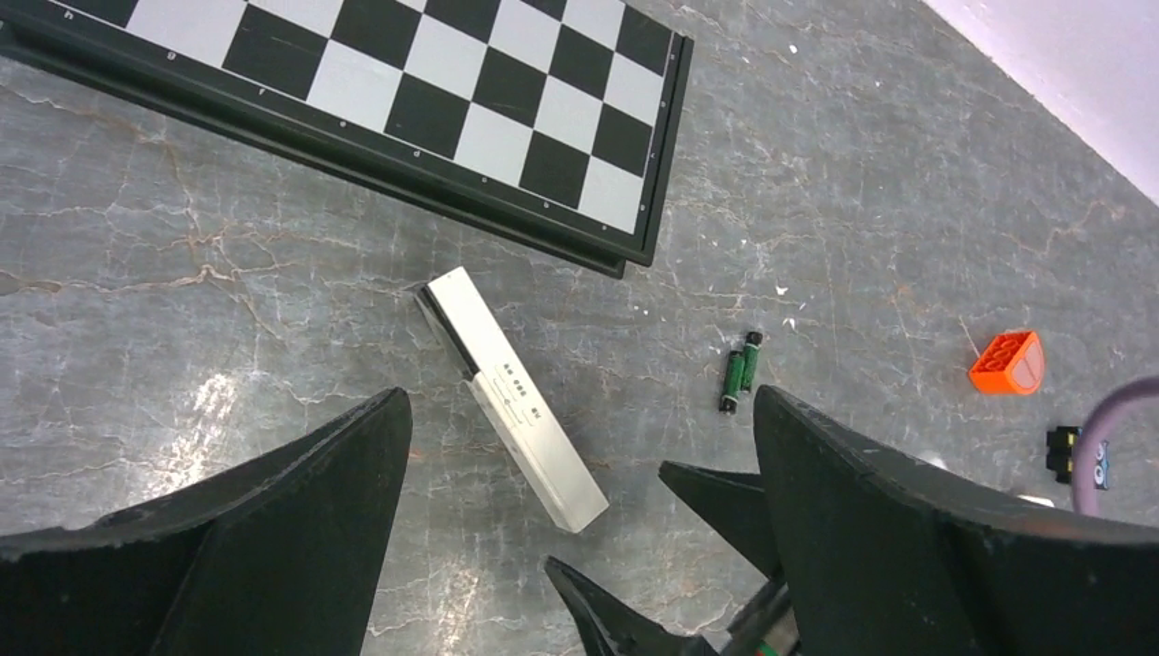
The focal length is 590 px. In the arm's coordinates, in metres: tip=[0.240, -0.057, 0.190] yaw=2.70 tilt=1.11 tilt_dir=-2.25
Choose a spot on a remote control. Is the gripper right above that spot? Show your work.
Remote control: at (513, 403)
Going straight down, the gripper lands at: (435, 419)
Gap right in the image: about 0.033 m
Gap up in the image: about 0.008 m
Image right, in the arm's axes = (cos(yaw), sin(yaw)) = (cos(2.70), sin(2.70)) = (-0.904, 0.427)
Image up, in the arm's axes = (-sin(yaw), cos(yaw)) = (-0.427, -0.904)
Move = gap right * image right + gap up * image up = 0.033 * (-0.904, 0.427) + 0.008 * (-0.427, -0.904) = (-0.033, 0.007) m
Goal = tip + move = (0.240, -0.057) + (-0.033, 0.007) = (0.207, -0.050) m
Distance to move = sqrt((-0.033)^2 + 0.007^2) = 0.034 m
Lined up (within 0.02 m)? 0.034 >= 0.02, so no
